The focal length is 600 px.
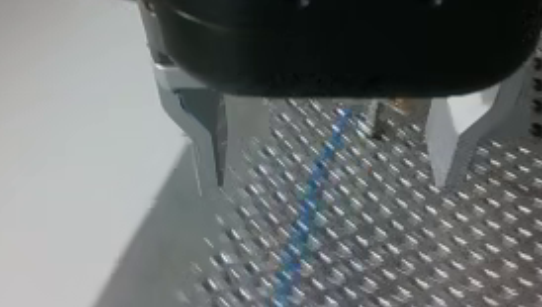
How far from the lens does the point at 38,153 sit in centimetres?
143.1

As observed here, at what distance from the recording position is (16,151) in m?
1.43

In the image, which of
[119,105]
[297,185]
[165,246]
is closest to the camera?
[165,246]

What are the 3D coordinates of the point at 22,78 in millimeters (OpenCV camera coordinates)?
(-659, -200, 1611)

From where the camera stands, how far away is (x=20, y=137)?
4.801ft

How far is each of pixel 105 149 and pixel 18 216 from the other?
0.799ft

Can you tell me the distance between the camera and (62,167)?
1.40 metres

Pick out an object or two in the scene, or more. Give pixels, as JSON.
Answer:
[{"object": "cable", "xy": [307, 218]}]

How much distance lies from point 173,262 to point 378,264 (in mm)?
129

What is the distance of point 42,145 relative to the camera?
4.748 feet

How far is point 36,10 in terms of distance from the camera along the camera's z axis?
6.027 ft

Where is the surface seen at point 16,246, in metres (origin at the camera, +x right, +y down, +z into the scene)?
(-0.524, 0.191, 1.262)

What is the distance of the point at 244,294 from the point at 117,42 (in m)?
1.48

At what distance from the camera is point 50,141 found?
4.781 ft

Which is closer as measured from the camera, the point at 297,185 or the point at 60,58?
the point at 297,185

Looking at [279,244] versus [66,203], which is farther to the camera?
[66,203]

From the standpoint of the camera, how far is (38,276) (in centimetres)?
122.0

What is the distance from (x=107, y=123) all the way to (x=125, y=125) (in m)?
0.04
